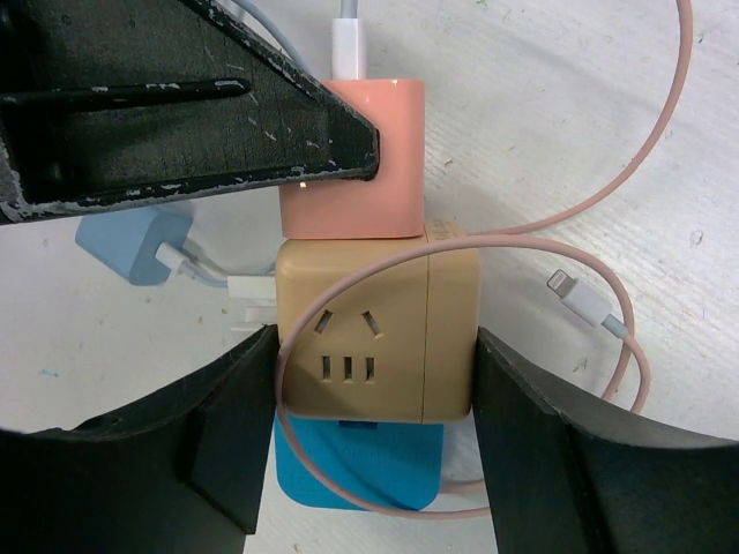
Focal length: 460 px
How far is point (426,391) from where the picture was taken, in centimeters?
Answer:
Approximately 13.0 cm.
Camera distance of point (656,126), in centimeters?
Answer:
It's roughly 17.4 cm from the lens.
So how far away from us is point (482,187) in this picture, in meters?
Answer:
0.195 m.
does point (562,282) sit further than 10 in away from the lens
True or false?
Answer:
False
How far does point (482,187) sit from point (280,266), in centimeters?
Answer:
Just about 10.5 cm.
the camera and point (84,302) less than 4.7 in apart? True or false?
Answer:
False
